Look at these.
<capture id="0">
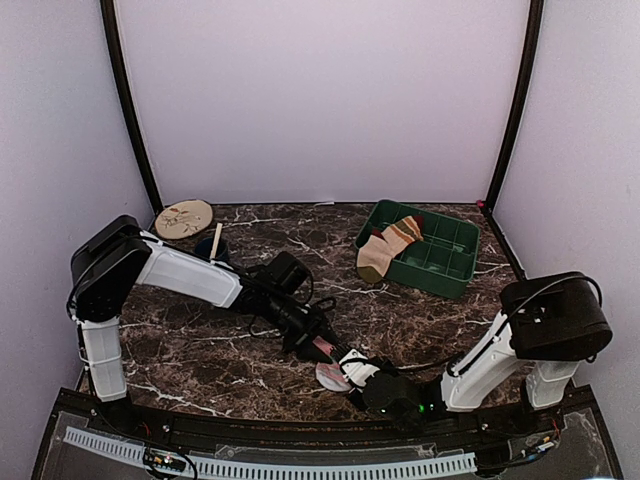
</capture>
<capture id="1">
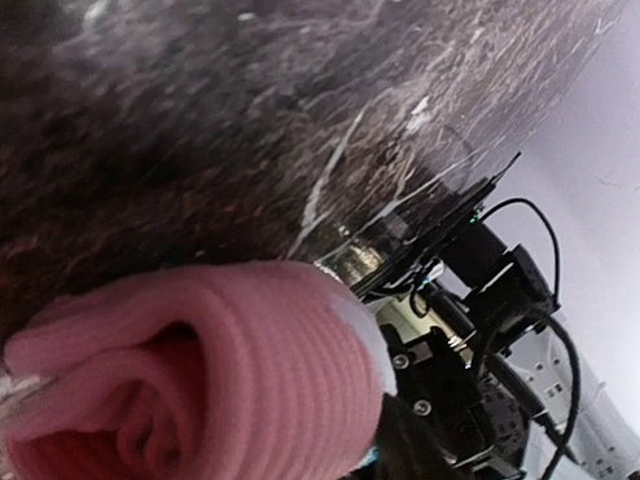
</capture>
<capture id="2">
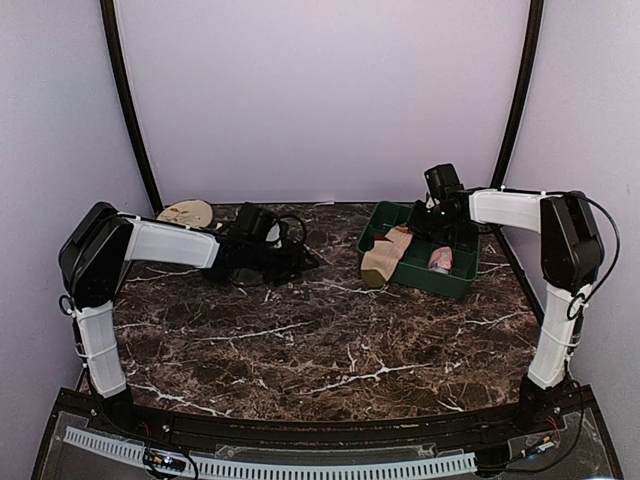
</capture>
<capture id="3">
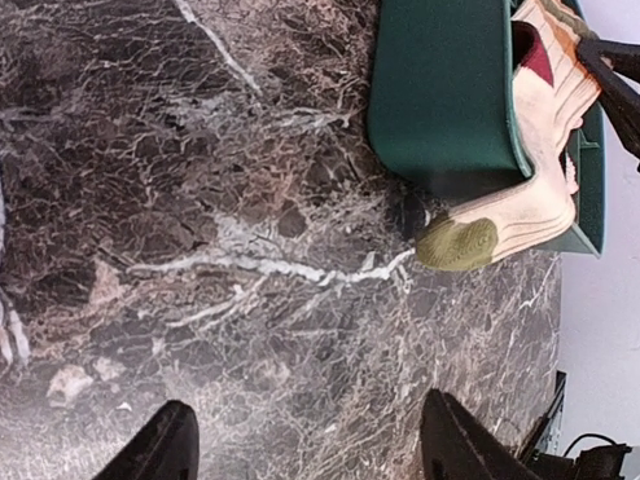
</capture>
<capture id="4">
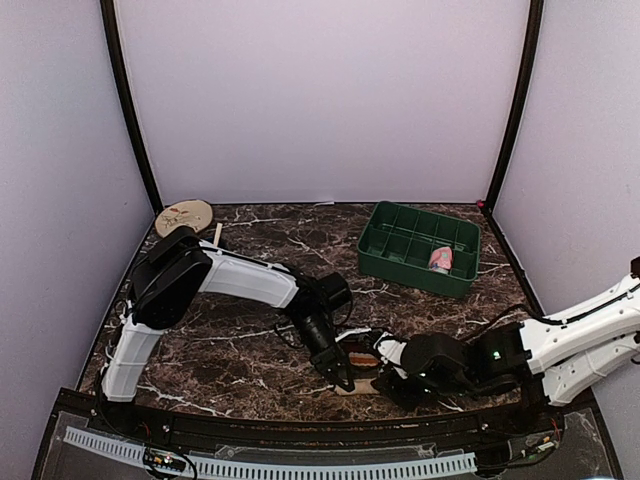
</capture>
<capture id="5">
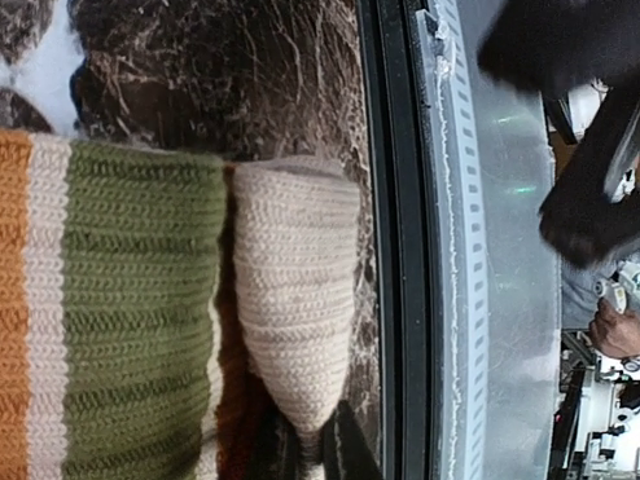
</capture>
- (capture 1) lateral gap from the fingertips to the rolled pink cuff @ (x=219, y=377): left by 0.6 inches
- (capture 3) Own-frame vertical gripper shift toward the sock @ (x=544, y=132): up
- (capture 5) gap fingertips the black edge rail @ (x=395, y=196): 4.0 inches
